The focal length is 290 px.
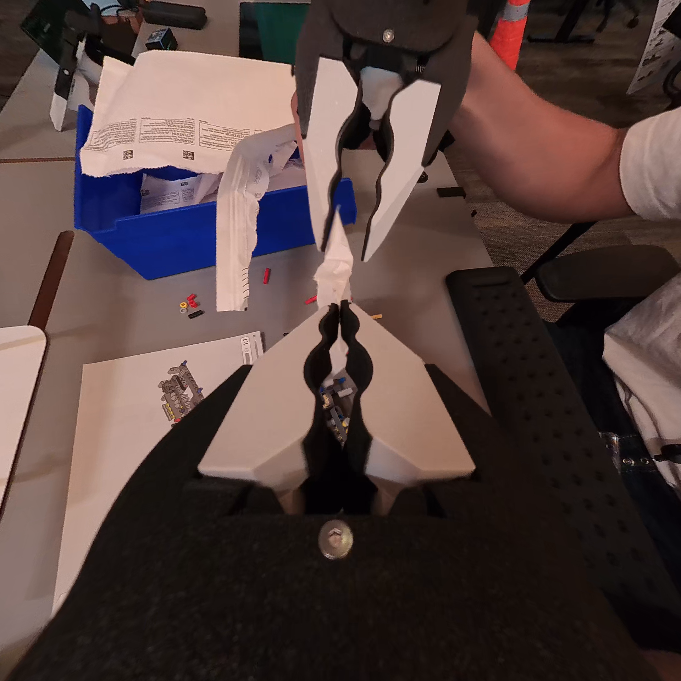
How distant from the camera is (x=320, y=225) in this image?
0.601 feet

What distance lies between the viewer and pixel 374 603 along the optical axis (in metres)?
0.043

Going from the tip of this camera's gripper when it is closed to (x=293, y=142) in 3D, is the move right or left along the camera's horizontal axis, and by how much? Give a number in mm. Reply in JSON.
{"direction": "left", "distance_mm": 52}

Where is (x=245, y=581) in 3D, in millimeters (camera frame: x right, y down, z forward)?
(-15, 38, 45)

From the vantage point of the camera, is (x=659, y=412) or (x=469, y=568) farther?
(x=659, y=412)

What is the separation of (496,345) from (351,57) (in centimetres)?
29.9

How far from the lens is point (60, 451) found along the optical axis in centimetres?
28.1

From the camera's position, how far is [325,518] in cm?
5.2

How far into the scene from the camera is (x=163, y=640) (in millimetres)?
39

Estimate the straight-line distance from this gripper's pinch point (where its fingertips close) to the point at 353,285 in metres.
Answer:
0.240

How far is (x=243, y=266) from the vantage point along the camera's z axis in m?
0.268

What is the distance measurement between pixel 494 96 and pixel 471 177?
1.555 m

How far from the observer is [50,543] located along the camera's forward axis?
0.250 metres

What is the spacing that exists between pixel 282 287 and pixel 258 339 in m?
0.082

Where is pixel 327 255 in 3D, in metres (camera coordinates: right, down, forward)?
(-0.008, -0.051, 0.171)

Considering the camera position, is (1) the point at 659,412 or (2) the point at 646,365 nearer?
(1) the point at 659,412

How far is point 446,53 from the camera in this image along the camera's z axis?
15.4cm

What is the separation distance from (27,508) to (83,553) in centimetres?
7.1

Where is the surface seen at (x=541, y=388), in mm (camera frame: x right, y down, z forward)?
(222, 53, 315)

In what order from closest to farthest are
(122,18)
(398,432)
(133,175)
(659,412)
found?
(398,432) → (659,412) → (133,175) → (122,18)

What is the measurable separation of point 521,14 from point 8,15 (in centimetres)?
338.9

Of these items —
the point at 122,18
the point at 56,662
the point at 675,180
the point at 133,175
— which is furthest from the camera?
the point at 122,18

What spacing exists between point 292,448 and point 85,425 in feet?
1.104

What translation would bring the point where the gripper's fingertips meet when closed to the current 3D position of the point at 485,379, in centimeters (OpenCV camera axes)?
(16.6, 5.9, 17.5)

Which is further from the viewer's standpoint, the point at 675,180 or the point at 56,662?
the point at 675,180

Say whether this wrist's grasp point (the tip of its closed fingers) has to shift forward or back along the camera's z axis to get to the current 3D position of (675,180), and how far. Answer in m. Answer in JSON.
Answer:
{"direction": "forward", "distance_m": 0.117}

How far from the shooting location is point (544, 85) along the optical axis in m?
2.038
